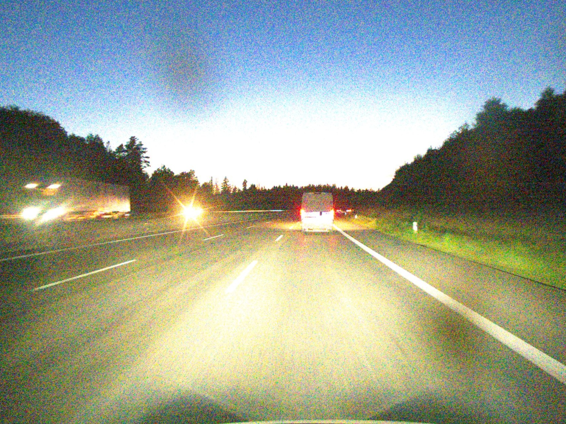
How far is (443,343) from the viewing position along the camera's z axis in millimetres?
6583

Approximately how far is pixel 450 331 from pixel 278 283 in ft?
16.5

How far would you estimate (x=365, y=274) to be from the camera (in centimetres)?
1366

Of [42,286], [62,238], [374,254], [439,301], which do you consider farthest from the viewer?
[62,238]

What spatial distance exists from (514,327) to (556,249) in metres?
8.91

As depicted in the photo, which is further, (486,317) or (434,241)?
(434,241)

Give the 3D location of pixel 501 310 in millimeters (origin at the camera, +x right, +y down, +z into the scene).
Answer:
(3402, 1467, 8763)

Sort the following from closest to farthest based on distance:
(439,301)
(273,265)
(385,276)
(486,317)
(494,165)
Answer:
(486,317)
(439,301)
(385,276)
(273,265)
(494,165)

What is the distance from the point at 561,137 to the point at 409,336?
1358 inches

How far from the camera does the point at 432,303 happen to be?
9516 millimetres

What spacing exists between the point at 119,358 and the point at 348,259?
12.5 meters

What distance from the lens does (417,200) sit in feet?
205

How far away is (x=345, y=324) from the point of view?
7725 millimetres

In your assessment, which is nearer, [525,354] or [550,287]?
[525,354]

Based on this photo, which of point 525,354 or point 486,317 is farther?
point 486,317

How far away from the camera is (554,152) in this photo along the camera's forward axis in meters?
34.8

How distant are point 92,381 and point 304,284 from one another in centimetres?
710

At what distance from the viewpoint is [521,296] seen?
10371 millimetres

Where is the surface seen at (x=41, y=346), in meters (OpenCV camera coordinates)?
(-2.66, 1.42, 6.44)

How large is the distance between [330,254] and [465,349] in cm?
1313

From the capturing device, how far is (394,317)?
8278 millimetres

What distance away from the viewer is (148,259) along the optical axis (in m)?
17.2

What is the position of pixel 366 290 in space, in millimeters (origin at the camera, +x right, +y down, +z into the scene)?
(1596, 1433, 10900)
